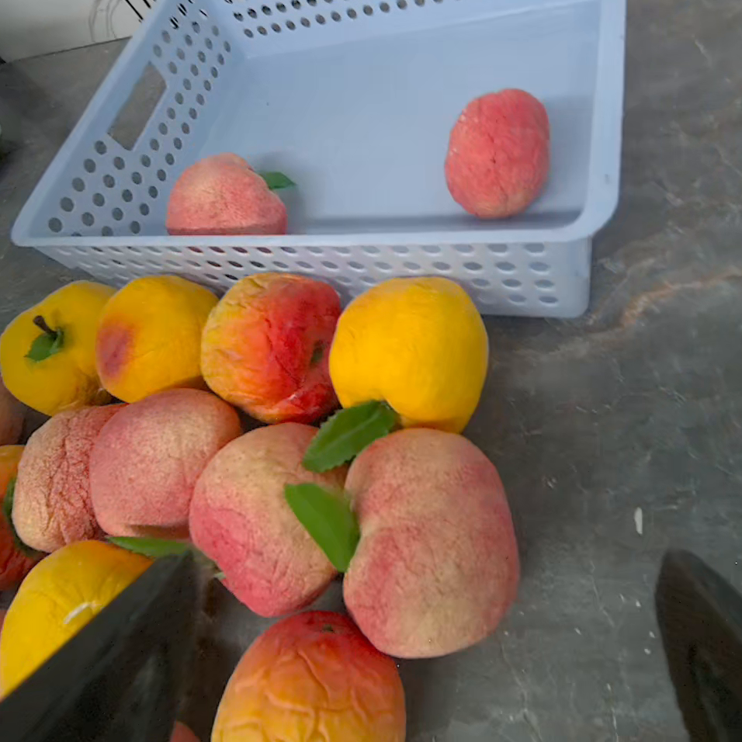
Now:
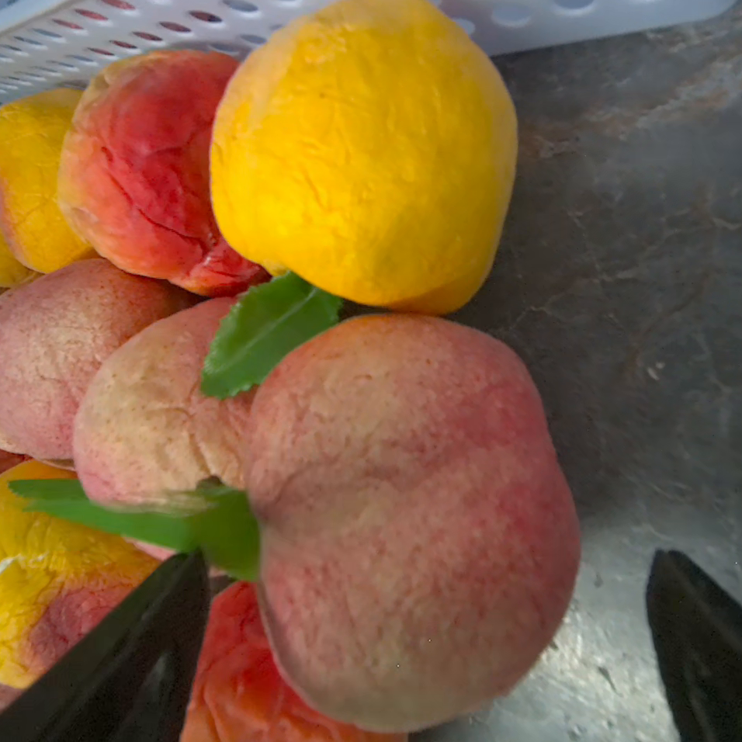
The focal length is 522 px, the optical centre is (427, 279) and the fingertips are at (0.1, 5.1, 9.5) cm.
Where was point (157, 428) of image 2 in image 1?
[279, 482]
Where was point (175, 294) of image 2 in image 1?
[243, 420]
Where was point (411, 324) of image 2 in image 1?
[441, 433]
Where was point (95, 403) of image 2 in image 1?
[229, 467]
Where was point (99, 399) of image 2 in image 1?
[233, 464]
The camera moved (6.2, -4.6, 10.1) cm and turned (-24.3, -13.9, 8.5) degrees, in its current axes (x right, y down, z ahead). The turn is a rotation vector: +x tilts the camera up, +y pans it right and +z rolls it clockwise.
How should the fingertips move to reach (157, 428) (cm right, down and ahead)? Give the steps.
Match in image 1: (279, 482)
Lens distortion: small
Without the rotation = (279, 482) rotated by (24.3, 13.9, -8.5) degrees = (429, 257)
Parallax in x = 429 - 157 = 272 px
Pixels from centre = 429 - 427 = 2 px
Depth = (focal length * move right - pixels from centre * move ahead) / parallax = (522 * 6.2 - 2 * 10.1) / 272 = (3236.4 - 20.2) / 272 = 3216.2 / 272 = 11.8 cm
Right of the camera ~ -6.1 cm
Down from the camera ~ 3.2 cm
Offset = (right, down, depth) - fingertips = (-6.1, 3.2, 11.8) - (0.1, 5.1, 9.5) = (-6.2, -1.9, 2.3) cm
Between the fingers? no
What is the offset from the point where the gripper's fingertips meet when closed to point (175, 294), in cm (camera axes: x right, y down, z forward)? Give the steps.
Match in image 1: (243, 420)
Lens distortion: small
Without the rotation = (243, 420) rotated by (24.3, 13.9, -8.5) degrees = (386, 208)
Parallax in x = 386 - 175 = 211 px
Pixels from centre = 386 - 427 = -41 px
Depth = (focal length * move right - pixels from centre * move ahead) / parallax = (522 * 6.2 - (-41) * 10.1) / 211 = (3236.4 - (-414.1)) / 211 = 3650.5 / 211 = 17.3 cm
Right of the camera = (x - centre x) * depth / focal length = (175 - 427) * 17.3 / 522 = -8.4 cm
Down from the camera = (y - centre y) * depth / focal length = (294 - 279) * 17.3 / 522 = 0.5 cm
Offset = (right, down, depth) - fingertips = (-8.4, 0.5, 17.3) - (0.1, 5.1, 9.5) = (-8.5, -4.6, 7.8) cm
Between the fingers? no
